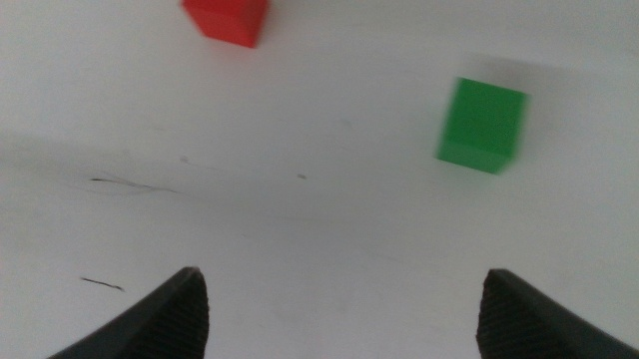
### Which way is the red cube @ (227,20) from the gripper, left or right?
left

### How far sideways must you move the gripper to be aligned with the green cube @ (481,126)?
right 104 millimetres

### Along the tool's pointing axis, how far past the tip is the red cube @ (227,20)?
287 millimetres

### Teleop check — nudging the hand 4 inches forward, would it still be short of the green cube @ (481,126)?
yep

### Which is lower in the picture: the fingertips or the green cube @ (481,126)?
the fingertips

